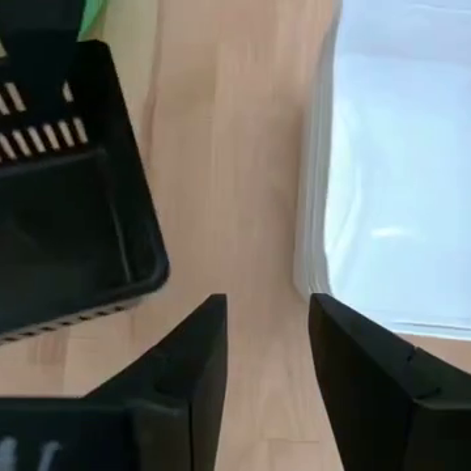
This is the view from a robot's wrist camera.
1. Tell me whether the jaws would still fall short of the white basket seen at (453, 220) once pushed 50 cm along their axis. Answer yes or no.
no
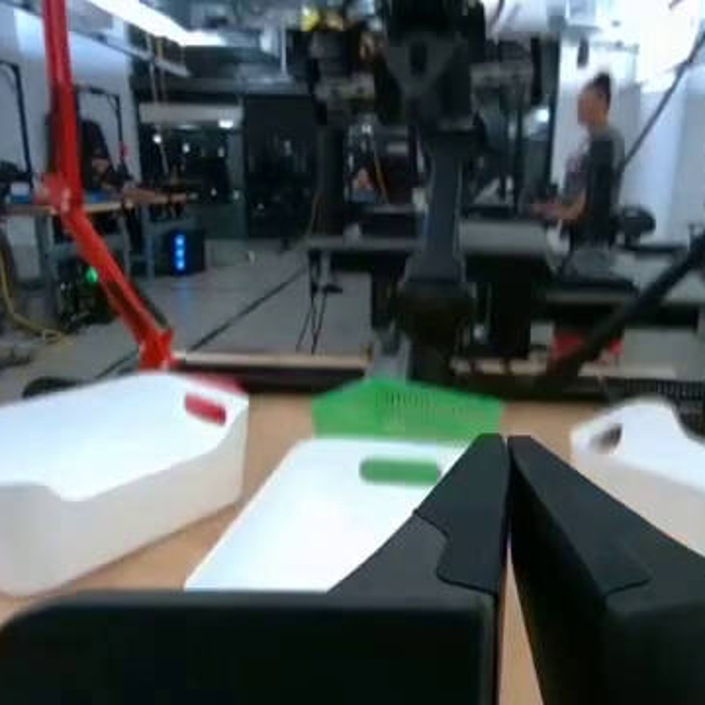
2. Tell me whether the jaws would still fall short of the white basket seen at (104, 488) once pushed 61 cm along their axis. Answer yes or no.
no
